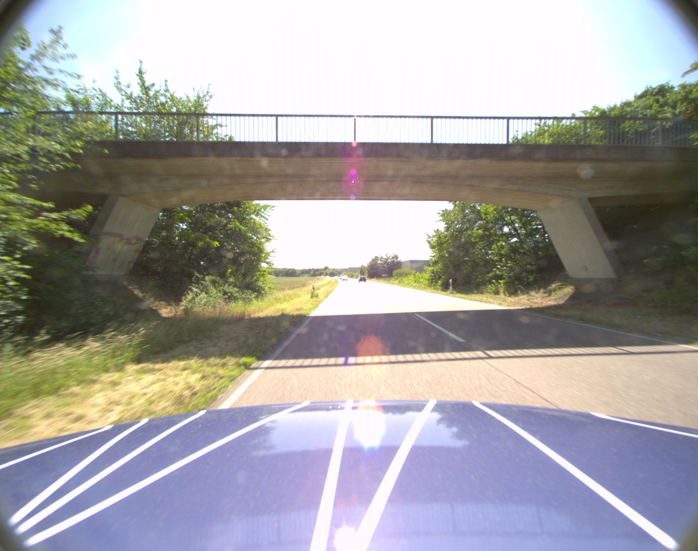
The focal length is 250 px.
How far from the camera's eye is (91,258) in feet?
30.8

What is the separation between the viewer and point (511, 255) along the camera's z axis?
48.7 ft

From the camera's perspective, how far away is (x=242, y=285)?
595 inches

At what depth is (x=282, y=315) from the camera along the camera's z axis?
9874 millimetres

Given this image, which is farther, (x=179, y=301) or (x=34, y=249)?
(x=179, y=301)

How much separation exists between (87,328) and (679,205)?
22.1 metres

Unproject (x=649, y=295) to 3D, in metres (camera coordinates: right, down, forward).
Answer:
(9.66, 0.55, 7.92)

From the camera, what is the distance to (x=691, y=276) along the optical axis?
7.28m

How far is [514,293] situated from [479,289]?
13.7ft

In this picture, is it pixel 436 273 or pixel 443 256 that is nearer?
pixel 443 256

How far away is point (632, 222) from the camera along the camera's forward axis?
523 inches

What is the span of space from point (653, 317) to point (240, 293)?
52.8 feet

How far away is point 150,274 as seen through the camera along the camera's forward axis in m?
12.8

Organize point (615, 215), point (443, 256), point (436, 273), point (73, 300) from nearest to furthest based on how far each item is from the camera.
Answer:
1. point (73, 300)
2. point (615, 215)
3. point (443, 256)
4. point (436, 273)

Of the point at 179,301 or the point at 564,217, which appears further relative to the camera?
the point at 179,301

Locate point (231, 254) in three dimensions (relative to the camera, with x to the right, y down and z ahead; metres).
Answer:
(-8.34, -1.64, 17.23)

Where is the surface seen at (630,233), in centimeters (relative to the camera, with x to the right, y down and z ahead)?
(1360, -215, 1191)

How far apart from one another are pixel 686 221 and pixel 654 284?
5295 millimetres

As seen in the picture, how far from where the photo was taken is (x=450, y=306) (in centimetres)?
1232

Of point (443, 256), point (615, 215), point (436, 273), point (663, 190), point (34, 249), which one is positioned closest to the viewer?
point (34, 249)

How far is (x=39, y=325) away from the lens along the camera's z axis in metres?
5.87

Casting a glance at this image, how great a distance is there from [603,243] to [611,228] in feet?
17.4

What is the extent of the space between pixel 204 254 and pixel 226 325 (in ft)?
29.0
